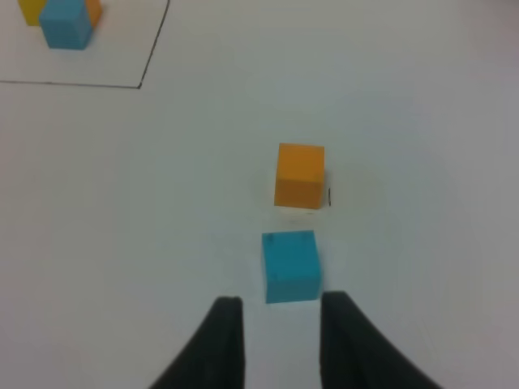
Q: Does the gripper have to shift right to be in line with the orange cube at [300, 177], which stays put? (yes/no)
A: Yes.
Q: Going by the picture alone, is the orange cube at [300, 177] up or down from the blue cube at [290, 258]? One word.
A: Up.
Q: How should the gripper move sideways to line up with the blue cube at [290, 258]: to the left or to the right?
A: Right.
